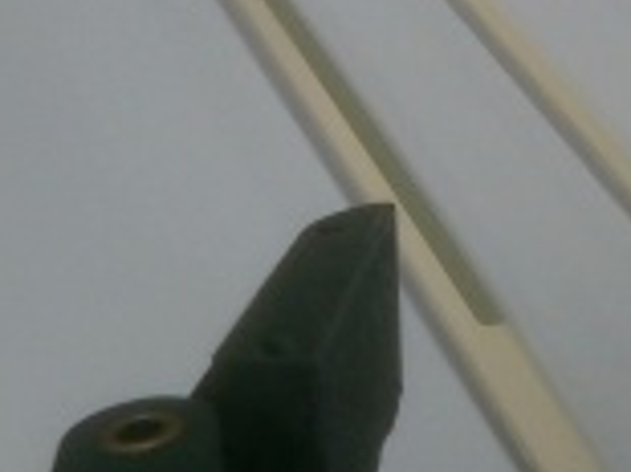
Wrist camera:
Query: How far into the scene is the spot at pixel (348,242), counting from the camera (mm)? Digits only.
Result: 90
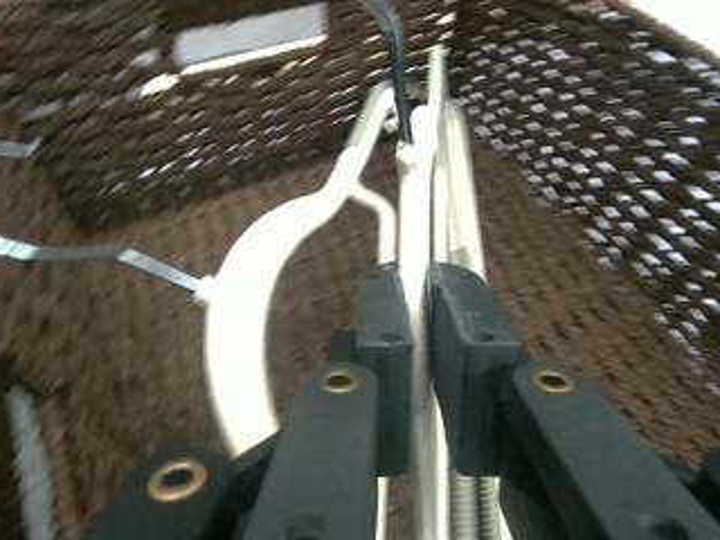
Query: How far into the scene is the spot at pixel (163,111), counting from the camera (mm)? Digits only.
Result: 250
